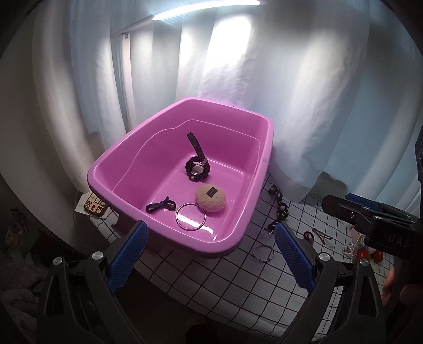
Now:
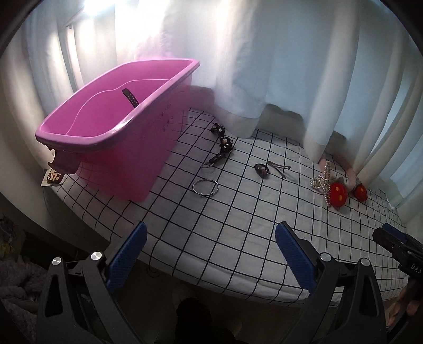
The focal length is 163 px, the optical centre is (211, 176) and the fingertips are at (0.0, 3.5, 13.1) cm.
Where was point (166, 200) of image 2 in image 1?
[229, 263]
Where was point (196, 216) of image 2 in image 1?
[254, 279]
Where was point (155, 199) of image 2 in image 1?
[219, 261]
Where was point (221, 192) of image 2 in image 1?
[276, 258]
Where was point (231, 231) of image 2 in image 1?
[280, 292]
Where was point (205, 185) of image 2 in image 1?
[263, 251]
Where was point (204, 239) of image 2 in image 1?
[259, 299]
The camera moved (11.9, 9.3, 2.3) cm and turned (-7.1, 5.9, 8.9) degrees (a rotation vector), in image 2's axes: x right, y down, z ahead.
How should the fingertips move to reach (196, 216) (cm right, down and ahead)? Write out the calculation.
In image 1: (254, 279)
Lens distortion: too large to triangulate
Estimated depth ≈ 29.8 cm
Right of the camera ≈ -2.9 cm
Down from the camera ≈ 7.4 cm
Offset = (right, down, depth) - fingertips = (-2.9, 7.4, 29.8) - (0.0, 3.5, 13.1) = (-2.9, 3.9, 16.7) cm
Would the fingertips close on that exact spot? no
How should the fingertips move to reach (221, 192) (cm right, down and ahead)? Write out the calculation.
In image 1: (276, 258)
Lens distortion: too large to triangulate
Estimated depth ≈ 33.3 cm
Right of the camera = (x - centre x) × depth / focal length = (221 - 211) × 33.3 / 163 = 2.0 cm
Down from the camera = (y - centre y) × depth / focal length = (192 - 176) × 33.3 / 163 = 3.3 cm
Offset = (right, down, depth) - fingertips = (2.0, 3.3, 33.3) - (0.0, 3.5, 13.1) = (2.0, -0.2, 20.2) cm
Would the fingertips close on that exact spot? no
